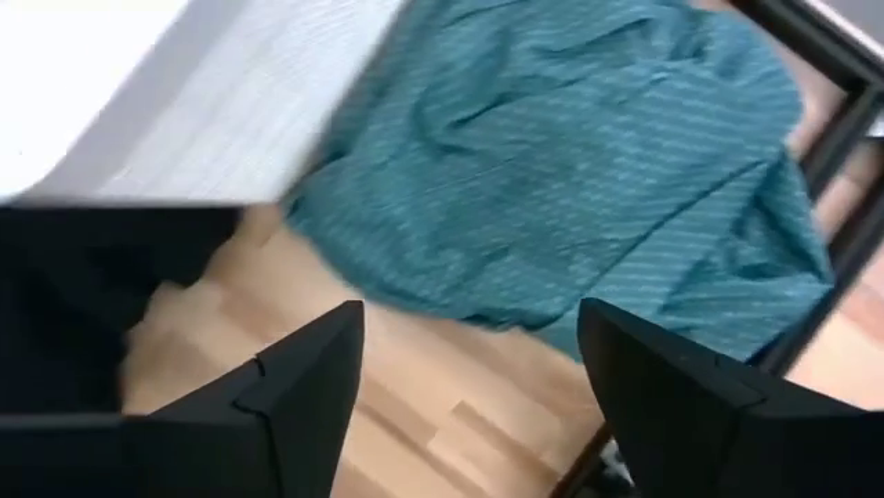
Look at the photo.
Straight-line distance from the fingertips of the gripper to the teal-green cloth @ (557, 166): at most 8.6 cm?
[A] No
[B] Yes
[A] No
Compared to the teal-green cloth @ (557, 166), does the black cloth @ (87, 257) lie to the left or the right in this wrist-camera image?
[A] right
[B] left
[B] left
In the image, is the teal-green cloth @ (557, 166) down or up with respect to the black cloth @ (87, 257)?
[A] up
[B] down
[A] up
